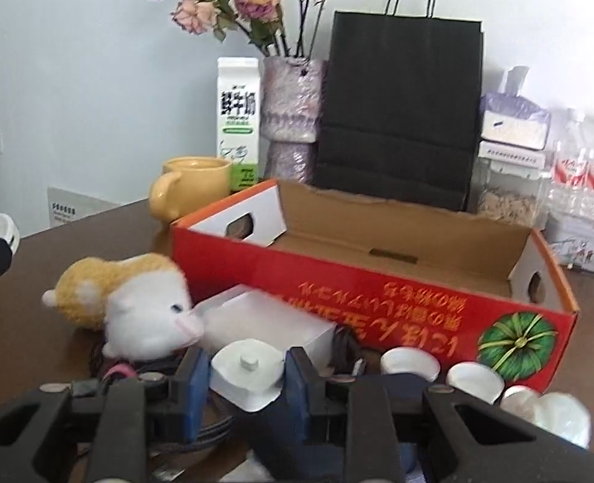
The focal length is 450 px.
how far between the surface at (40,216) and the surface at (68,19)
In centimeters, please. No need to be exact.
About 68cm apart.
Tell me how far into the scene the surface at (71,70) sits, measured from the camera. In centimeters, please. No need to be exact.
113cm.
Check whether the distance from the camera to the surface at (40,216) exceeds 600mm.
yep
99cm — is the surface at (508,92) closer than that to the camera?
yep
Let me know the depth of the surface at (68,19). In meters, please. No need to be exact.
Looks like 1.09m.
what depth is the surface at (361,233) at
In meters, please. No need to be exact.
It's 0.54m away.
